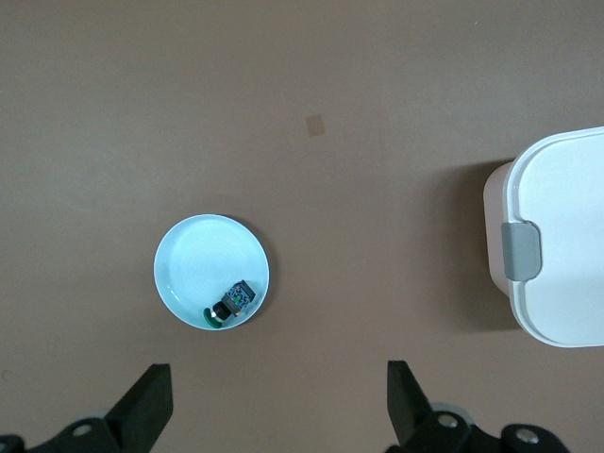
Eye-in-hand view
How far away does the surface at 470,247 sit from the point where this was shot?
21.7 inches

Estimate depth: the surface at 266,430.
24.2 inches

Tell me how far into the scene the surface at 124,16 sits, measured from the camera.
21.9 inches

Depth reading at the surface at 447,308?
22.2 inches

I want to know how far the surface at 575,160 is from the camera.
15.0 inches

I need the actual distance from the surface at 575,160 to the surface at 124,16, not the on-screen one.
25.2 inches

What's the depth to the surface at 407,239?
22.0 inches

